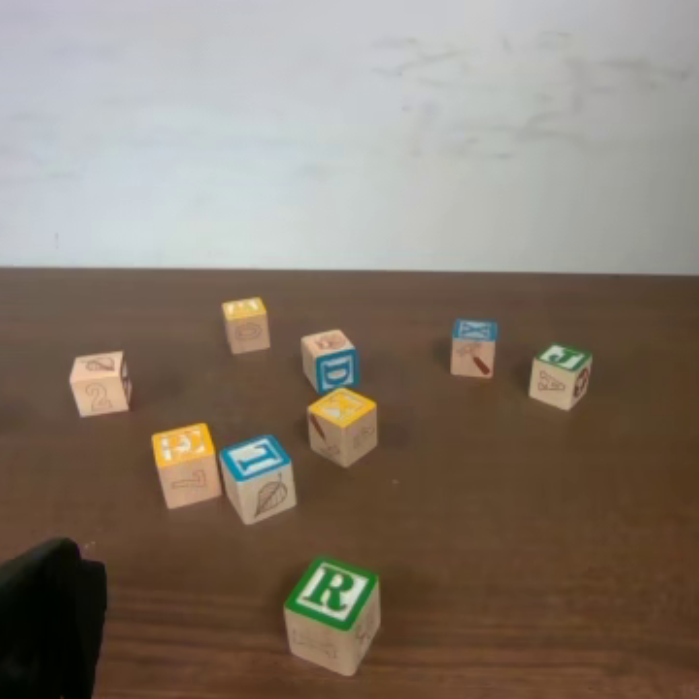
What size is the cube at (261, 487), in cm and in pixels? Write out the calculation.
True size ~ 4.1 cm
Endpoints: (246, 441), (271, 515)
Size in pixels = sqrt((271 - 246)**2 + (515 - 441)**2) = 78 px
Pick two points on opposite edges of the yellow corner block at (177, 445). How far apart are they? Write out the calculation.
True size ~ 3.0 cm
Endpoints: (153, 452), (210, 438)
Size in pixels = sqrt((210 - 153)**2 + (452 - 438)**2) = 59 px
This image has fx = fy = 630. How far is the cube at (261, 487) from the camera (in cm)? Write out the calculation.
Distance = focal length * true size / size in pixels = 630 * 4.1 / 78 = 33.1 cm
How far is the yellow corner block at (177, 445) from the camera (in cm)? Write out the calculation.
Distance = focal length * true size / size in pixels = 630 * 3.0 / 59 = 32.0 cm
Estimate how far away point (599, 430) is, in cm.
40.4
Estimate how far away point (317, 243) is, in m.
0.614
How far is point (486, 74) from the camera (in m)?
0.534
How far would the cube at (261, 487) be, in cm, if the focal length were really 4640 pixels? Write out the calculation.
Distance = focal length * true size / size in pixels = 4640 * 4.1 / 78 = 243.9 cm
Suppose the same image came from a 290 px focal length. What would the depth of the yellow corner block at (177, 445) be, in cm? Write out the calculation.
Distance = focal length * true size / size in pixels = 290 * 3.0 / 59 = 14.7 cm
